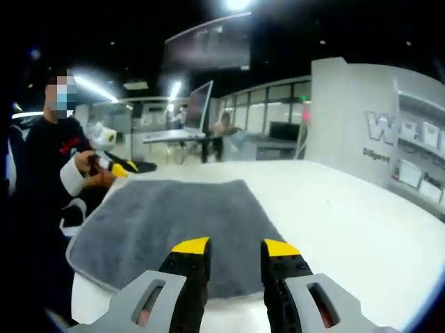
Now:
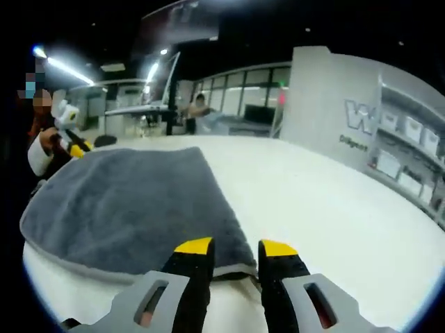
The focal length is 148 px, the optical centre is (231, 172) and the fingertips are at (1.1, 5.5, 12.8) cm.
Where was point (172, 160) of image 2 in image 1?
[221, 194]
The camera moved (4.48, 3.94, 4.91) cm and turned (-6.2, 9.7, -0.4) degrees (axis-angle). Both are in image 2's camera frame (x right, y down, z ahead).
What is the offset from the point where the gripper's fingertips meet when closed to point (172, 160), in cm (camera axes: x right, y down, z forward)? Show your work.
Match in image 1: (221, 194)
Lens distortion: too large to triangulate
Estimated depth ≈ 29.6 cm
Right of the camera ≈ -12.6 cm
Down from the camera ≈ -2.6 cm
Offset = (right, down, depth) - fingertips = (-12.6, -2.6, 29.6) - (1.1, 5.5, 12.8) = (-13.7, -8.1, 16.8) cm
Would the fingertips close on that exact spot? no
